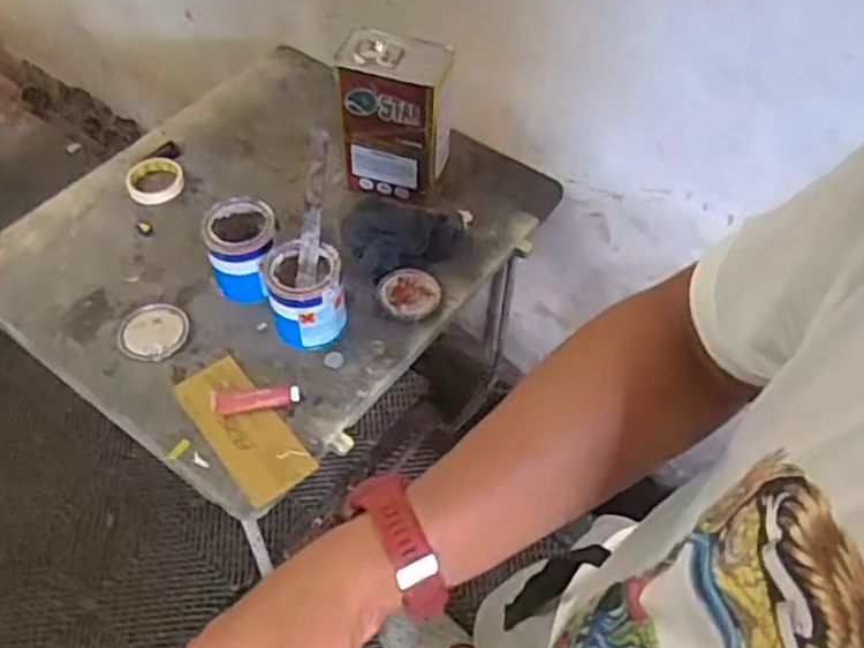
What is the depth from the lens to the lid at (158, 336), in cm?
113.8
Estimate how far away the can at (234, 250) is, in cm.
115.0
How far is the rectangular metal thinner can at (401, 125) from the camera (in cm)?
125.3
